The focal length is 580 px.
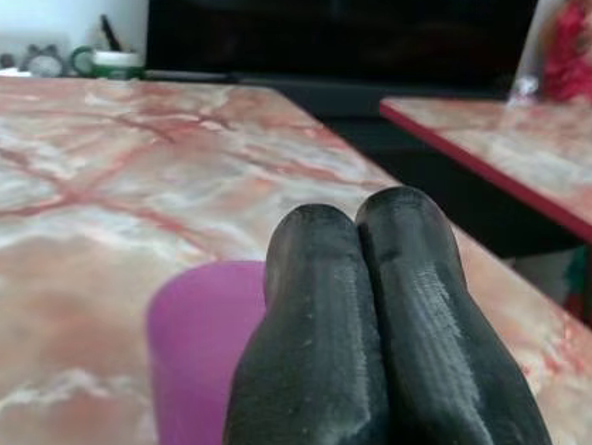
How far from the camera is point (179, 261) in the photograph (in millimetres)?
378

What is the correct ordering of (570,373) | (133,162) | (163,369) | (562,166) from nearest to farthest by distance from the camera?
(163,369) → (570,373) → (133,162) → (562,166)

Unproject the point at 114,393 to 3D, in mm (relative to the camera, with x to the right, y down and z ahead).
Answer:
(-84, 79, 272)

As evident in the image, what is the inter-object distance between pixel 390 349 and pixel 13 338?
0.279m

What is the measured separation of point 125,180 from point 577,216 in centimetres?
45.0

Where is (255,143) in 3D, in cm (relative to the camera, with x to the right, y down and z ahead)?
(-4.2, -8.3, 59.9)

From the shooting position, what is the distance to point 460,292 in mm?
73

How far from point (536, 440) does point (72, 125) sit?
0.577 metres

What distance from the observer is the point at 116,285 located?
1.135 ft

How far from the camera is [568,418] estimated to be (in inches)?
11.81

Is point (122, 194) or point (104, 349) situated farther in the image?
point (122, 194)

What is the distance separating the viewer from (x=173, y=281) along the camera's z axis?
0.691 feet

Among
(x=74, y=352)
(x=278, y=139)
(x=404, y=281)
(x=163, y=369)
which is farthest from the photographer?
(x=278, y=139)

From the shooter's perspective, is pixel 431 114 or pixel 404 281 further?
pixel 431 114

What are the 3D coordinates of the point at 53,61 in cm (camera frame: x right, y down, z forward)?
(-49.9, -33.2, 117.9)

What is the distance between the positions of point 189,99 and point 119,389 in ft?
1.603

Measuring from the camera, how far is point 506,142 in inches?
31.12

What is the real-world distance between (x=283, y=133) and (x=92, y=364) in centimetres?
40.5

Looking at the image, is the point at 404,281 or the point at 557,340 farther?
the point at 557,340

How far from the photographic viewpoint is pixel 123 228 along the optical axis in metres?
0.405

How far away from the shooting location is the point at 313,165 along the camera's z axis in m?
0.570

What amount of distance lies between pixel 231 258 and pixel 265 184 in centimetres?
13.0

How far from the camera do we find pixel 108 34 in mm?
1189
